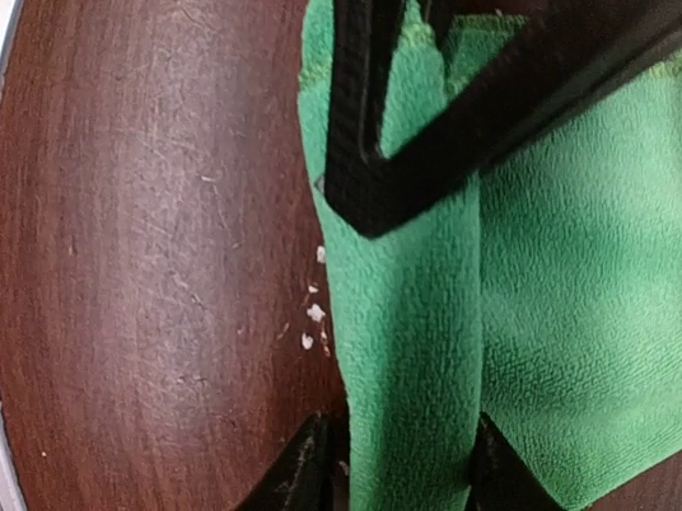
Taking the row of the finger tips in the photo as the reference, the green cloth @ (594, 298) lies above it.
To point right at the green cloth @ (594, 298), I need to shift 5.6cm right and 1.8cm up.
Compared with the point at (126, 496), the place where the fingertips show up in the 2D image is higher.
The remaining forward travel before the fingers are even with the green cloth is 2.8cm.
